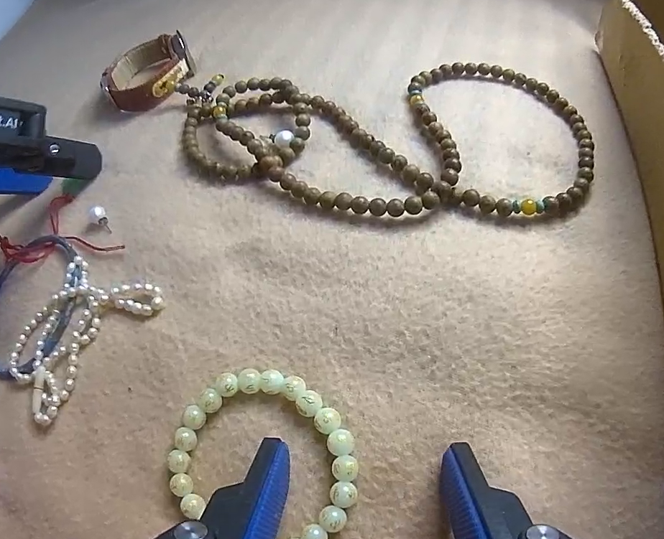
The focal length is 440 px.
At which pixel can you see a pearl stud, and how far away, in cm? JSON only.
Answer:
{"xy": [95, 213], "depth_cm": 18.3}

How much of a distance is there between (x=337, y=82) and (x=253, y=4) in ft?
0.452

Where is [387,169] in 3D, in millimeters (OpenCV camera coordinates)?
(22, -41, 175)

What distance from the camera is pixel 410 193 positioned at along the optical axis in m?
0.167

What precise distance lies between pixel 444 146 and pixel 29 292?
0.645ft

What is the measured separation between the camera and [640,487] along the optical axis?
10.0 centimetres

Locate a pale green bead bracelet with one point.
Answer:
(340, 445)

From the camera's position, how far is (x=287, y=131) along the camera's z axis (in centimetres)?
18.8

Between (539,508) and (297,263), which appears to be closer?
(539,508)

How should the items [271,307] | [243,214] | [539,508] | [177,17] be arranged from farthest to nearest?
1. [177,17]
2. [243,214]
3. [271,307]
4. [539,508]

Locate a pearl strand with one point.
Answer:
(68, 331)

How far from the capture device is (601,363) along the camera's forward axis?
12.2 cm

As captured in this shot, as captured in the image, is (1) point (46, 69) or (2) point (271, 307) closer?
(2) point (271, 307)

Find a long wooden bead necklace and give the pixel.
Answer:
[391,152]

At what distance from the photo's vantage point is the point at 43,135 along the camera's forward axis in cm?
13.9

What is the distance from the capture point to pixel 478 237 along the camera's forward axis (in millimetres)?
152

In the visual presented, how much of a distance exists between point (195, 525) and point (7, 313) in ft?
0.544

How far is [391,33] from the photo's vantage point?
23.2 cm

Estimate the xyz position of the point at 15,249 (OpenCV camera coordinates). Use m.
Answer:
(-0.164, -0.017, 0.186)

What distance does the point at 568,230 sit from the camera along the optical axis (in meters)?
0.149

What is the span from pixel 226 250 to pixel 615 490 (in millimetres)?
159
